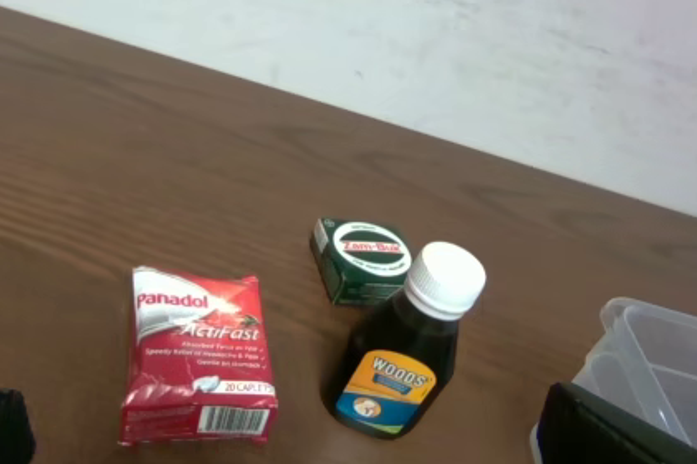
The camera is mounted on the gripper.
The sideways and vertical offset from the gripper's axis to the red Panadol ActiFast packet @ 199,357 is 33 mm to the left and 94 mm down.
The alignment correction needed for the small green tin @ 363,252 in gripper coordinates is 61 mm to the right and 104 mm down.
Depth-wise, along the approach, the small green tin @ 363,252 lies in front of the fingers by 245 mm.
